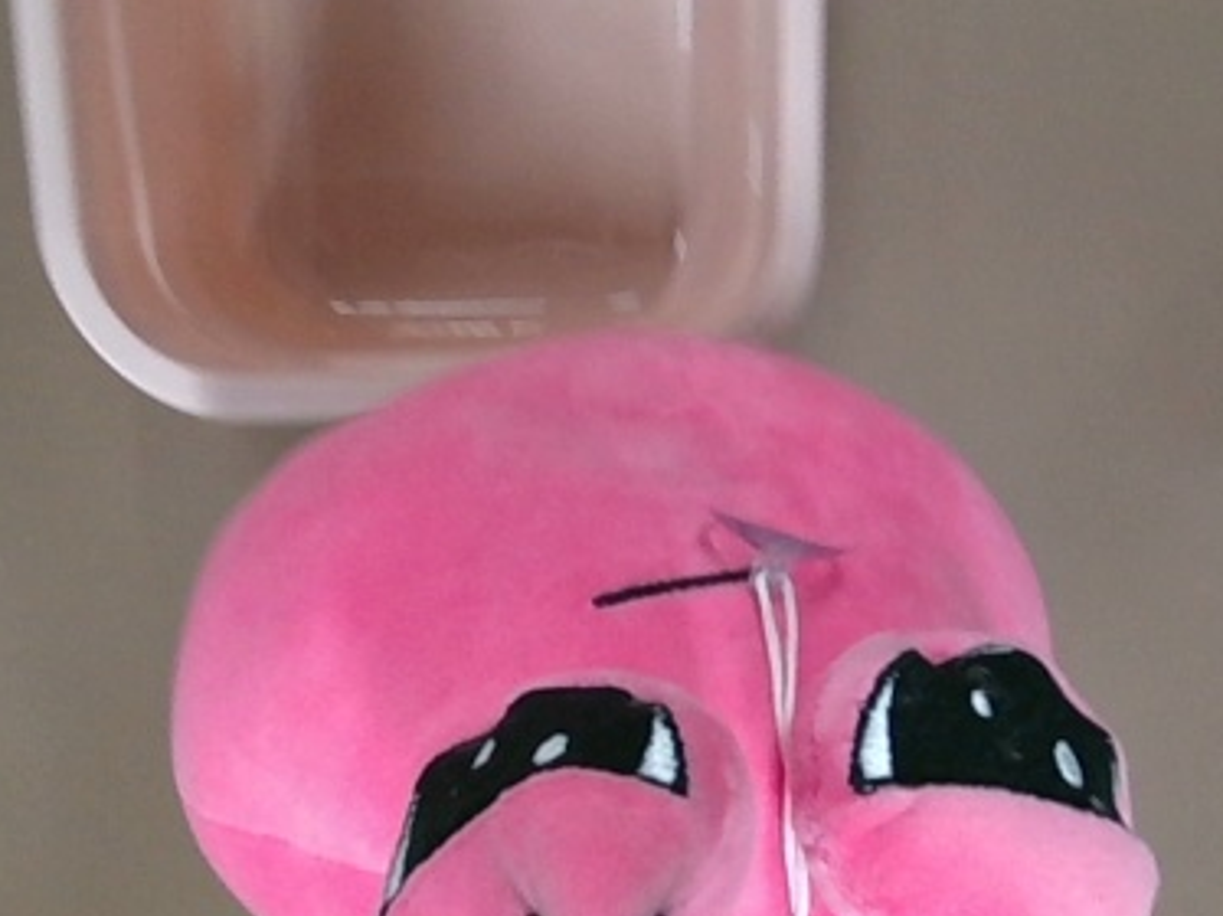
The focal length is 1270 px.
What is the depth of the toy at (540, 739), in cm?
23.3
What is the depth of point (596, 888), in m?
0.154
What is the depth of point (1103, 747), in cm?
18.4
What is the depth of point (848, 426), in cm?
24.9
